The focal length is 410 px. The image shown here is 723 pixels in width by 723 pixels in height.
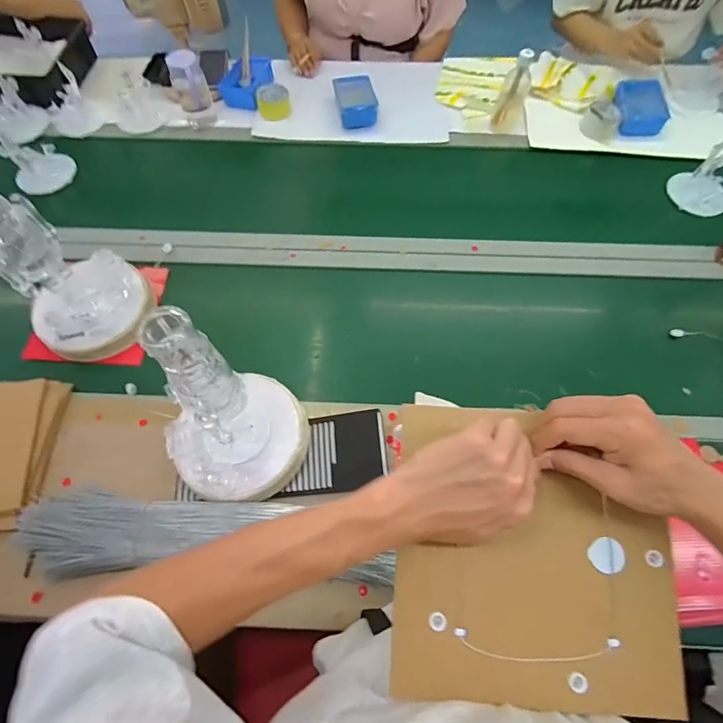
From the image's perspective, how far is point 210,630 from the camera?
10.58 inches

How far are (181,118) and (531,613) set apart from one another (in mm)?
1272

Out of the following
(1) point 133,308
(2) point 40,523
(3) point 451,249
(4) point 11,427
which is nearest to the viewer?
(2) point 40,523

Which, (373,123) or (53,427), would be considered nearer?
(53,427)

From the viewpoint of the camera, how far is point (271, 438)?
2.150 feet

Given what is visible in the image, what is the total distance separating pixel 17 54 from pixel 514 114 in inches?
51.92

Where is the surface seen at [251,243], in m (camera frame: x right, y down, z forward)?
(-0.240, -0.258, 0.901)

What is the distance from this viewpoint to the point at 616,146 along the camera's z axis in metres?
0.99

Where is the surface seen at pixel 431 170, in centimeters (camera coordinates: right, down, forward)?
(19.0, -51.6, 111.6)

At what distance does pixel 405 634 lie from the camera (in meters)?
0.31

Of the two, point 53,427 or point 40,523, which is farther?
point 53,427

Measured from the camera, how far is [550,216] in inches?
41.90

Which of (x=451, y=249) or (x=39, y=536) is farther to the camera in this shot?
(x=451, y=249)

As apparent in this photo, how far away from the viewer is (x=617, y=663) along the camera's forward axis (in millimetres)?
311

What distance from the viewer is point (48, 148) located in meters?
0.95

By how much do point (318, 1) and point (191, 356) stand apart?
119.7 cm

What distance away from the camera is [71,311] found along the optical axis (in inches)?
26.76

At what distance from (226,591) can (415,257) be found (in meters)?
0.74

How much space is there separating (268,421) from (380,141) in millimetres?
812

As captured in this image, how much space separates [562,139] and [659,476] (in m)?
1.00

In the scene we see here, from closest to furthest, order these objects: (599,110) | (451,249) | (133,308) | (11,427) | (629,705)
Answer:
(629,705), (11,427), (133,308), (451,249), (599,110)

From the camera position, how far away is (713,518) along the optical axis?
0.28 metres

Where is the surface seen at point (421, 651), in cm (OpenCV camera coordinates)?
(4.5, 21.8, 31.1)
